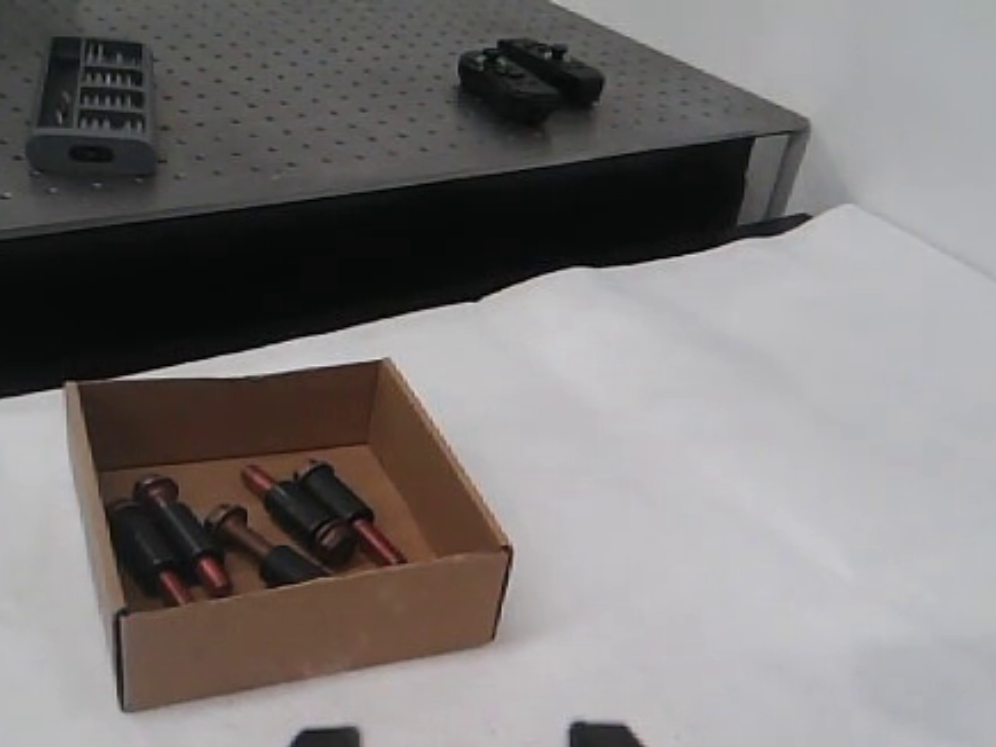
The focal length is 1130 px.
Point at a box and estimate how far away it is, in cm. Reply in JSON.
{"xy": [312, 626], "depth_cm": 41.4}
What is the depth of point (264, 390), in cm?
51.7
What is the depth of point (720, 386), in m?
0.655
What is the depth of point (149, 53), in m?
0.753
